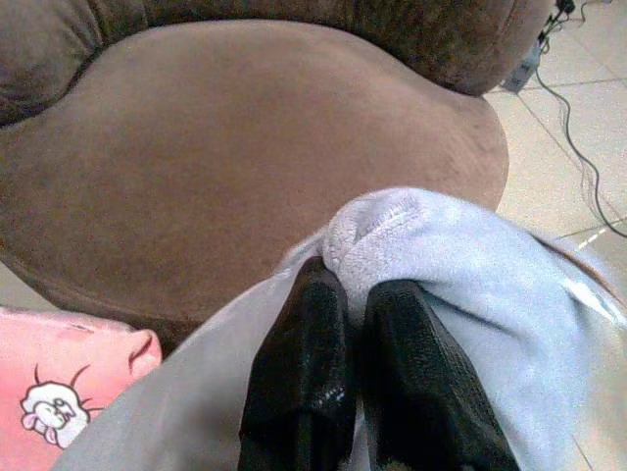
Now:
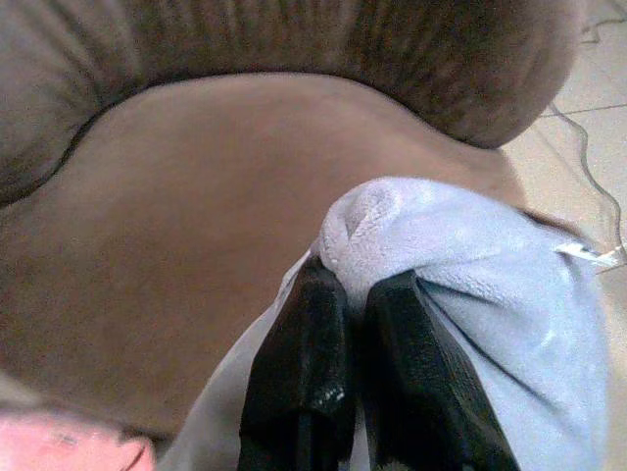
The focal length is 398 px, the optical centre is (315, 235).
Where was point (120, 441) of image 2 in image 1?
[130, 330]
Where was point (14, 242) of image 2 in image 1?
[27, 153]
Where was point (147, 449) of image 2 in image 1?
[154, 340]
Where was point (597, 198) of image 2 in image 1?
[578, 165]
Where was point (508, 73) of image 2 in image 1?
[490, 15]
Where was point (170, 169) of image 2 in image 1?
[173, 95]
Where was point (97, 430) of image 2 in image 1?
[109, 323]
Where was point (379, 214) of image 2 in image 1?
moved
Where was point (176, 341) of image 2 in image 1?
[180, 238]
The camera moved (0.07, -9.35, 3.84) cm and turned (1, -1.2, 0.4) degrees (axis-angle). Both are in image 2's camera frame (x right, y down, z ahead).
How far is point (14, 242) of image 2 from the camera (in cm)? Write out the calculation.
Same point in image 1: (27, 153)
Lens distortion: small
Without the rotation = (27, 153) rotated by (-1, 1.2, -0.4) degrees = (40, 163)
Parallax in y = 163 − 242 = -79 px
Pixels from centre = 163 − 235 = -72 px
Depth = (focal length × move down − pixels from centre × move ahead) ÷ parallax = (398 × (-9.35) − (-72) × 3.84) ÷ (-79) = (-3721.3 − (-276.48)) ÷ (-79) = -3444.82 ÷ (-79) = 43.6 cm
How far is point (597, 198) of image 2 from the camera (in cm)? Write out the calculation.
Same point in image 1: (578, 165)
Lens distortion: small
Without the rotation = (578, 165) rotated by (-1, 1.2, -0.4) degrees = (589, 169)
Parallax in y = 169 − 198 = -29 px
Pixels from centre = 169 − 235 = -66 px
Depth = (focal length × move down − pixels from centre × move ahead) ÷ parallax = (398 × (-9.35) − (-66) × 3.84) ÷ (-29) = (-3721.3 − (-253.44)) ÷ (-29) = -3467.86 ÷ (-29) = 119.6 cm
